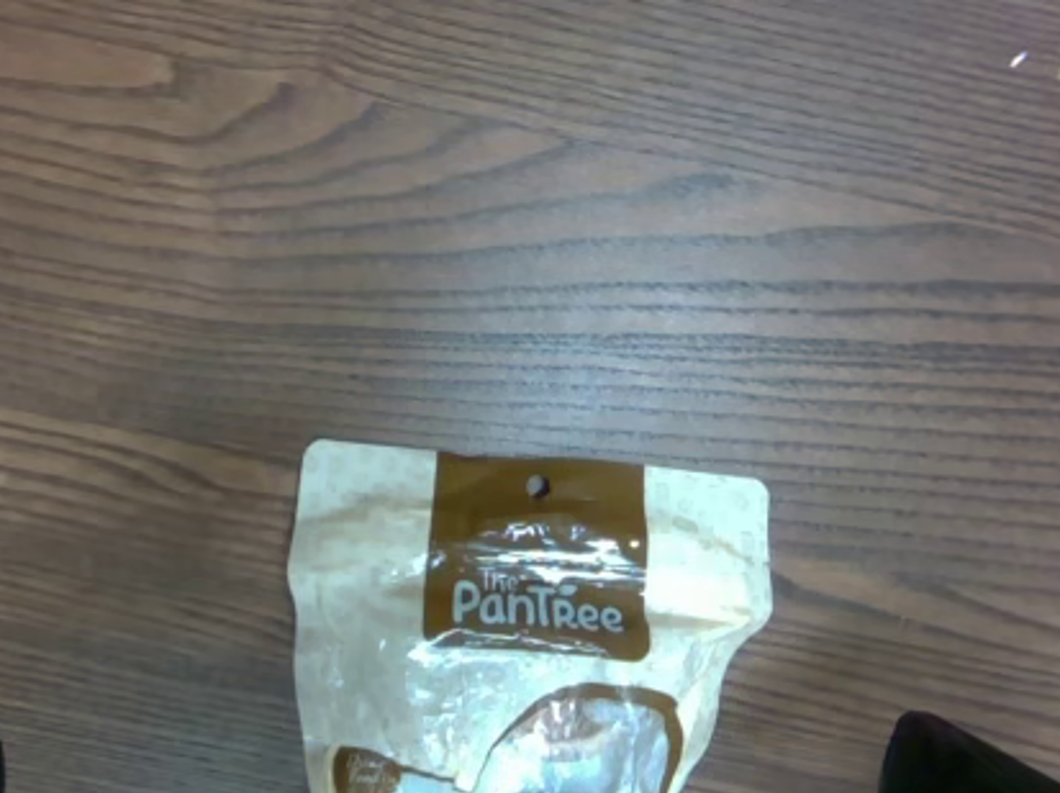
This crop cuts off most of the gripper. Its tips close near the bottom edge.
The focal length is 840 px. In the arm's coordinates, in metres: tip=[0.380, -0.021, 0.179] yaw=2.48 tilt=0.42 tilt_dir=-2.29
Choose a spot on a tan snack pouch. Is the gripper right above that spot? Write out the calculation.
Tan snack pouch: pixel (532, 591)
Spot straight below the gripper: (411, 555)
Error right in the image ~ 0.037 m
Error up in the image ~ -0.010 m
Image right, in the arm's axes = (cos(yaw), sin(yaw)) = (cos(2.48), sin(2.48)) = (-0.789, 0.614)
Image up, in the arm's axes = (-sin(yaw), cos(yaw)) = (-0.614, -0.789)
Move = error right * image right + error up * image up = 0.037 * (-0.789, 0.614) + (-0.010) * (-0.614, -0.789) = (-0.023, 0.031) m
New position = tip + move = (0.380, -0.021) + (-0.023, 0.031) = (0.357, 0.010) m
Distance to move = sqrt((-0.023)**2 + 0.031**2) = 0.039 m
Lined up (within 0.02 m)? 0.039 >= 0.02, so no
